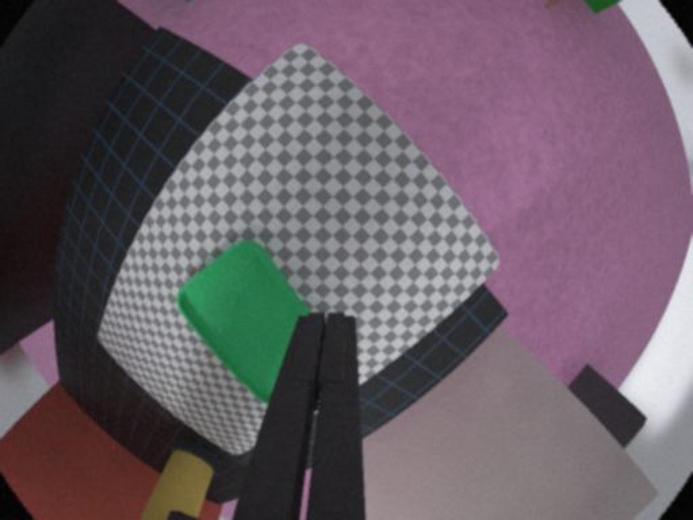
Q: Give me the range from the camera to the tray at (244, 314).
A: In camera coordinates, the tray at (244, 314) has a depth of 21.8 centimetres.
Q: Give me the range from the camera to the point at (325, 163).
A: In camera coordinates, the point at (325, 163) has a depth of 19.0 centimetres.
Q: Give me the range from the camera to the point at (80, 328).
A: In camera coordinates, the point at (80, 328) has a depth of 22.7 centimetres.
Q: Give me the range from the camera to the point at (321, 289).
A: In camera coordinates, the point at (321, 289) has a depth of 21.7 centimetres.
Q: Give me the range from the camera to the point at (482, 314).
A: In camera coordinates, the point at (482, 314) has a depth of 23.3 centimetres.
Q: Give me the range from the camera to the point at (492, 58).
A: In camera coordinates, the point at (492, 58) has a depth of 86.2 centimetres.
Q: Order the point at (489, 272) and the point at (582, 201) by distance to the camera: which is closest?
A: The point at (489, 272) and the point at (582, 201) differ in depth, and the closer of them is the point at (489, 272).
